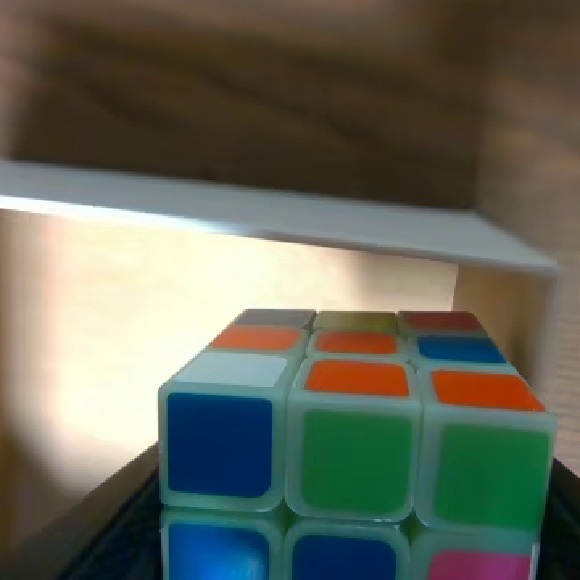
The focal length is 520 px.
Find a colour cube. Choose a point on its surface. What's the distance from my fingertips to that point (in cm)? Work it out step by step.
Where the fingertips would meet: pixel (345, 480), depth ≈ 9.5 cm
Colour cube: pixel (353, 405), depth ≈ 7.2 cm
Ahead = object depth − fingertip depth = 7.2 − 9.5 = -2.3 cm
Right of the fingertips ≈ 0.1 cm
Down from the fingertips ≈ -1.9 cm
Straight-line distance = √(ahead² + right² + down²) = √((-2.3)² + 0.1² + (-1.9)²) = 3.0 cm
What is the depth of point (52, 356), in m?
0.216
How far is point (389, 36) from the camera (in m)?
0.182
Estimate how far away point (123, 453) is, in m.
0.224
